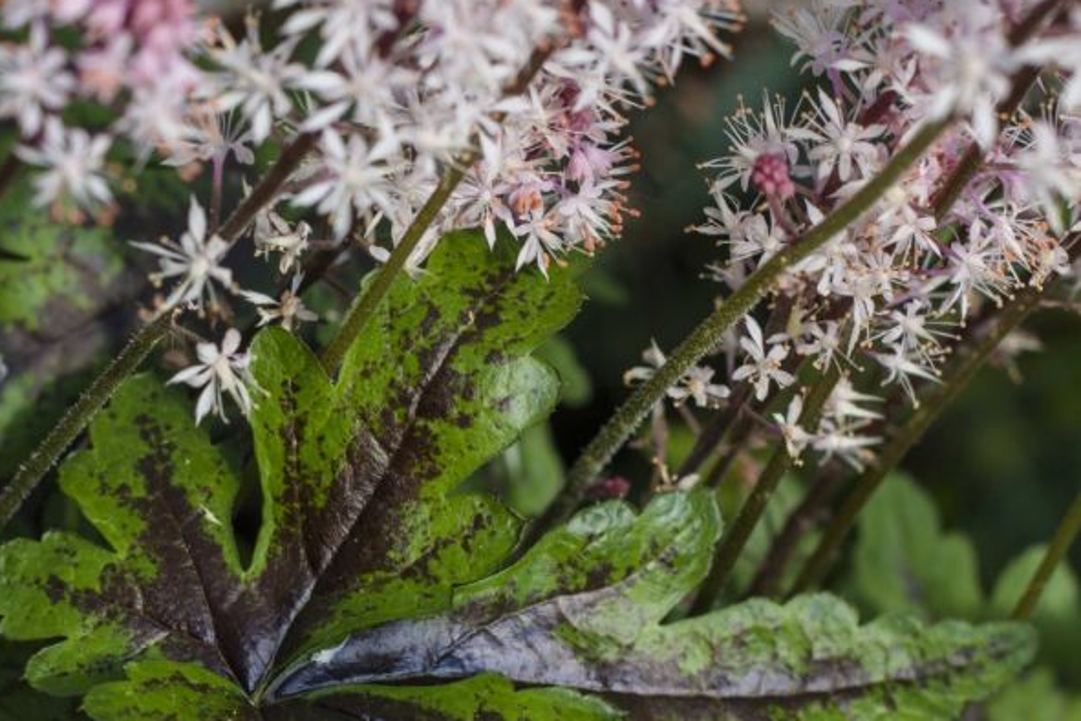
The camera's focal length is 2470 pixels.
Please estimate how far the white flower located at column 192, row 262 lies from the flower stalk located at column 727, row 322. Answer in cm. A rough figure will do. 5cm.
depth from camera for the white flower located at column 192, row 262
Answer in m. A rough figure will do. 0.24m.
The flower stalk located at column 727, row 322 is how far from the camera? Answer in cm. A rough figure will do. 25cm.
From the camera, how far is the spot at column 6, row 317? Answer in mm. 303mm.
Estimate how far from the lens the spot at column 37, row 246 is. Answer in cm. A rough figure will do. 31cm.
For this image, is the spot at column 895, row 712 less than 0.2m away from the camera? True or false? False.
